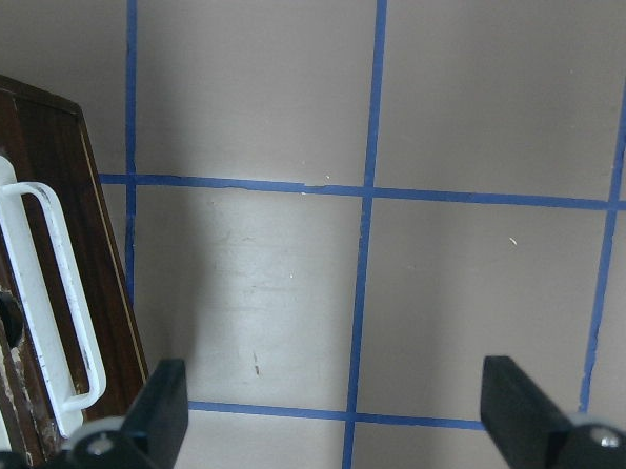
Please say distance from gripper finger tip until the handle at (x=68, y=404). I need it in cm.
27.1 centimeters
